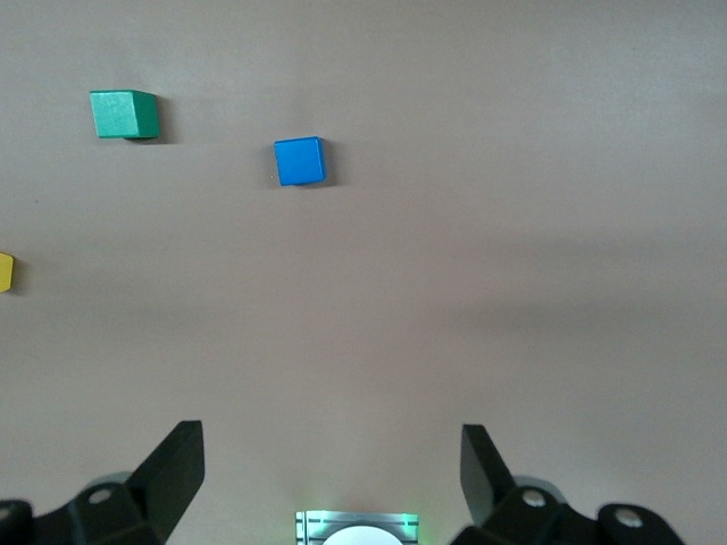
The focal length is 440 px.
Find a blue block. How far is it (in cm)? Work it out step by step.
Location: (301, 165)
Edge pixels: (297, 138), (303, 184)
Span in the image = sqrt((303 - 297)^2 + (184 - 138)^2) = 46 px
Real span: about 5.1 cm
Depth = focal length * real span / span in the image = 440 * 5.1 / 46 = 48.8 cm
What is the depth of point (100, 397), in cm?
63.7
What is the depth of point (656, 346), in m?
0.602
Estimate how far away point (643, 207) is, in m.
0.549
